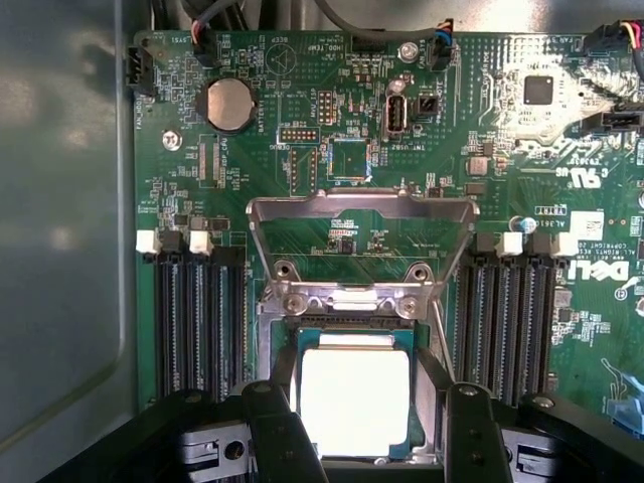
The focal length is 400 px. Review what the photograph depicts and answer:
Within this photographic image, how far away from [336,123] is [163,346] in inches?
4.56

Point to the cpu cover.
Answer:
(362, 208)

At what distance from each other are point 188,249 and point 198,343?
0.138 ft

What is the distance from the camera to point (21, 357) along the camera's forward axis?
11.0 cm

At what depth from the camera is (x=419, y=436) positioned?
162mm

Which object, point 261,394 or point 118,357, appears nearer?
point 261,394

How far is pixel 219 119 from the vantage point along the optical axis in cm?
15.5

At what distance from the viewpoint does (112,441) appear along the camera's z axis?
0.083 metres

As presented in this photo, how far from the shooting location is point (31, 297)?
0.370 ft

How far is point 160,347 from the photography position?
163 mm

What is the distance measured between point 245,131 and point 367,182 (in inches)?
2.11

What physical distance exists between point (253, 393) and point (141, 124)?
0.392 ft

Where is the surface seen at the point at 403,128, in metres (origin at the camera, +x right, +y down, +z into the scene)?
(0.030, -0.043, 0.143)

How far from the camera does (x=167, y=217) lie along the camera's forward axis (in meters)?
0.164

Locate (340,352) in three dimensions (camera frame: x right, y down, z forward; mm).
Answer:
(7, 38, 143)

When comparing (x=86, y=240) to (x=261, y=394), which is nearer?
(x=261, y=394)

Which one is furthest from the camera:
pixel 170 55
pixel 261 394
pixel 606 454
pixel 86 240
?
pixel 170 55

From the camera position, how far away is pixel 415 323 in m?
0.161

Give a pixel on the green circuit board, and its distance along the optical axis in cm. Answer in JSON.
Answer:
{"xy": [452, 130], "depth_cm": 15.7}
